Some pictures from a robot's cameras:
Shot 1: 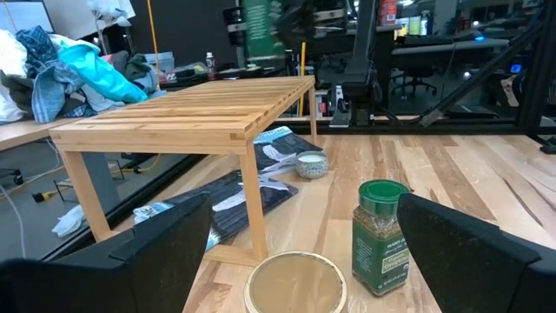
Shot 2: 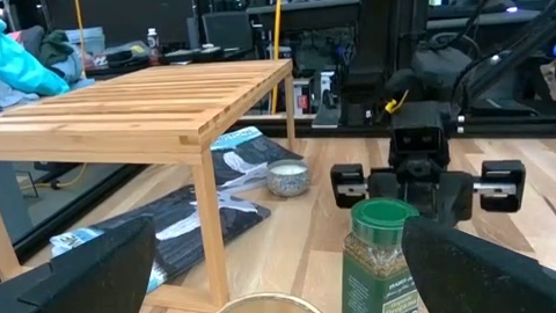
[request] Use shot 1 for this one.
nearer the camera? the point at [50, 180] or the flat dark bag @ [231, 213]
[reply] the flat dark bag @ [231, 213]
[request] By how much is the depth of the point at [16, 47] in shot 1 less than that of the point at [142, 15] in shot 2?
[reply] 2030 mm
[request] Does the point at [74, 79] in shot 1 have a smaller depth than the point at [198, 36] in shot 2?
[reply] yep
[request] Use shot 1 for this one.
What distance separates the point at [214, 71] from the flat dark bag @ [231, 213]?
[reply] 2008 mm
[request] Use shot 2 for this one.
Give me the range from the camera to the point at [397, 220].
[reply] 250 mm
